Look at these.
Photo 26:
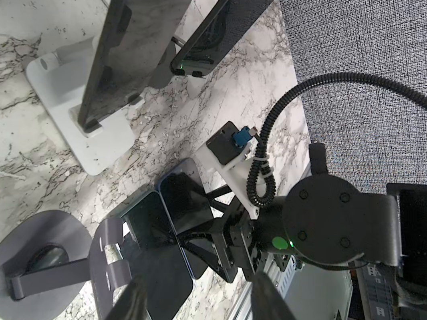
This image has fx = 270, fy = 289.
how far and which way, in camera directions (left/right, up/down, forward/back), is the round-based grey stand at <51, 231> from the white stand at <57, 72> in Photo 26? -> 0.002 metres left, 0.132 metres down and 0.005 metres back.
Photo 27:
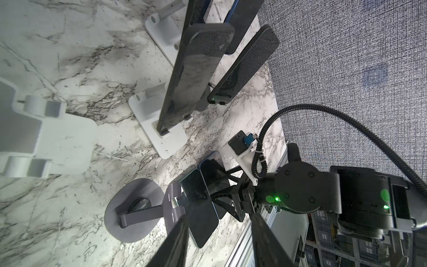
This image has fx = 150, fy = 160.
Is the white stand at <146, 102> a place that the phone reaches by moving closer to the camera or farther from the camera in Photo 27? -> Farther.
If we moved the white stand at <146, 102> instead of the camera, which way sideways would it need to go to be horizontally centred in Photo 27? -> Right.
